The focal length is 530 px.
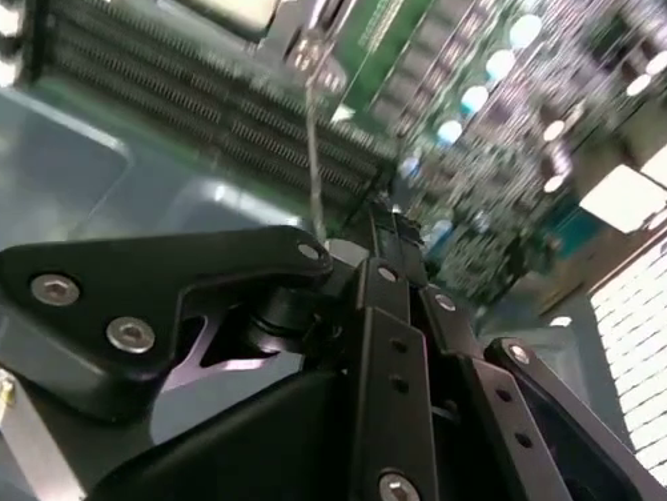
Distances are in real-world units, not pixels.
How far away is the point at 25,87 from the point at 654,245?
0.239 metres

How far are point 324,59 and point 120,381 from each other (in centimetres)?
14.7

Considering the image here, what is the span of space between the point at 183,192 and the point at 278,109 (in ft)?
0.170

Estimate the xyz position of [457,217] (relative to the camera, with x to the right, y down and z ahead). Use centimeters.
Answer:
(5.2, -1.4, 22.3)

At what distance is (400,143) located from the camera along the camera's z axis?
8.03 inches

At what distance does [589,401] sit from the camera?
165 millimetres

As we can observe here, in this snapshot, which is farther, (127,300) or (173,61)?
(173,61)

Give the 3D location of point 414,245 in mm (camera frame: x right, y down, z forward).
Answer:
(22, -1, 144)

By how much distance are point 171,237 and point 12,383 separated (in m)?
0.034

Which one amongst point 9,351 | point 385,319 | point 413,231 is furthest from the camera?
point 413,231

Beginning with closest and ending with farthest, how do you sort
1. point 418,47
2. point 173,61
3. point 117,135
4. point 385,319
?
point 385,319
point 418,47
point 173,61
point 117,135

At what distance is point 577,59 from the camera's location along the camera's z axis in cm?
17.5

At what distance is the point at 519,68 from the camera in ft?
0.588

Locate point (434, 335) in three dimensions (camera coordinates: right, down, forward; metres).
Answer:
(0.021, 0.017, 0.108)

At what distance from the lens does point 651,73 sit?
16.3 cm

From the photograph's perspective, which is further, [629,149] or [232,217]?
[232,217]

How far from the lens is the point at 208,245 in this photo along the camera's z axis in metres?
0.097

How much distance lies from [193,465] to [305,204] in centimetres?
17.3

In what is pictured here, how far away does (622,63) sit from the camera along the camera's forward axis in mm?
163

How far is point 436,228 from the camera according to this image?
0.218m

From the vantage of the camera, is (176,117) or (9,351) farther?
(176,117)

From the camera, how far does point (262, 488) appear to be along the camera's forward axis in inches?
2.48
